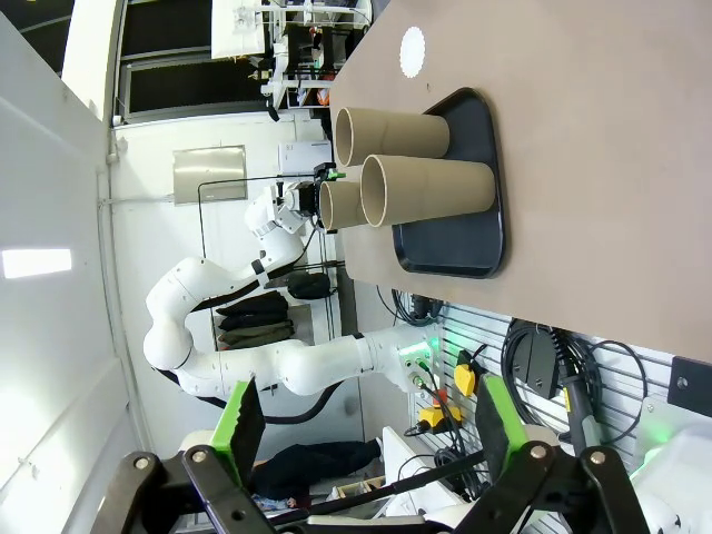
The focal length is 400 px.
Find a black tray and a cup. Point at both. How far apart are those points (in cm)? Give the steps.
Black tray: pixel (461, 245), depth ≈ 58.5 cm
Cup: pixel (404, 189), depth ≈ 43.6 cm
Difference across the image ≈ 11.3 cm
Depth difference = 58.5 − 43.6 = 14.9 cm
Total distance = √(difference across the image² + depth difference²) = √(11.3² + 14.9²) = 18.7 cm
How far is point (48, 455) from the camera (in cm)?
174.5
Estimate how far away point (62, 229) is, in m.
2.59
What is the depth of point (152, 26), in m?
3.75
